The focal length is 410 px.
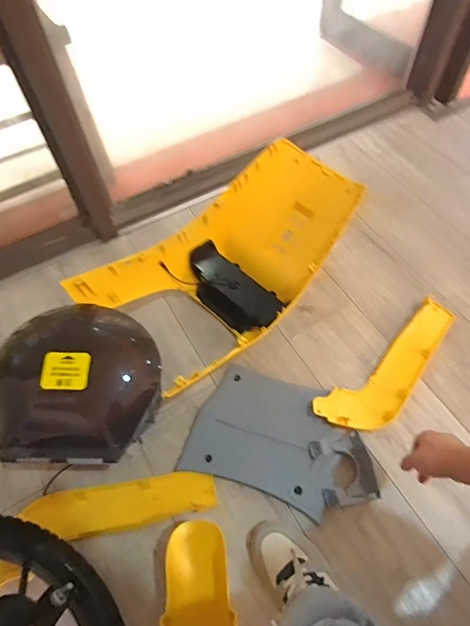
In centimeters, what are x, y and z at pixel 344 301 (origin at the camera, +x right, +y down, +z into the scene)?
(27.3, -2.8, 102.6)

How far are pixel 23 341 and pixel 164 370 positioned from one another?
301mm

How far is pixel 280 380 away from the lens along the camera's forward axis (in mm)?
896

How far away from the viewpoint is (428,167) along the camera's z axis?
1.32 metres

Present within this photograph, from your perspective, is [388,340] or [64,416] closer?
[64,416]

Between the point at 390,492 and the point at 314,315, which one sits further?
the point at 314,315

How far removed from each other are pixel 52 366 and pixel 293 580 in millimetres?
533

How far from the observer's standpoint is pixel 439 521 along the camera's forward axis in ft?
2.50

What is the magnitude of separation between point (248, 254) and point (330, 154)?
22.00 inches

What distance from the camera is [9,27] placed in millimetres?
727

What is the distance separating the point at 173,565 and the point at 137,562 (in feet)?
0.35

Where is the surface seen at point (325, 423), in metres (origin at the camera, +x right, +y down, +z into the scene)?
(0.185, 0.225, 0.832)

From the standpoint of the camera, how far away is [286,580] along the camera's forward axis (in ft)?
2.16

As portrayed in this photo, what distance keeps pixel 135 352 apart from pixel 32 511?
340 millimetres

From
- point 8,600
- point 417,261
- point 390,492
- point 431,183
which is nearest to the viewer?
point 8,600

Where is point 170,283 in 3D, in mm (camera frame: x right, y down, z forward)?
(-154, -71, 977)

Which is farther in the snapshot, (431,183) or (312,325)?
(431,183)

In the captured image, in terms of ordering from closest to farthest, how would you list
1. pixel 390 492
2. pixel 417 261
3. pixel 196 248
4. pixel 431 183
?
pixel 390 492
pixel 196 248
pixel 417 261
pixel 431 183

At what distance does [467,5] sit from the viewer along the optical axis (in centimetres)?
115.5

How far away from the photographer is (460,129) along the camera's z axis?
138.7 centimetres

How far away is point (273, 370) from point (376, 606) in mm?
457

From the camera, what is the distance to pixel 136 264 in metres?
0.90

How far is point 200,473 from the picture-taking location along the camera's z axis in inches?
31.44
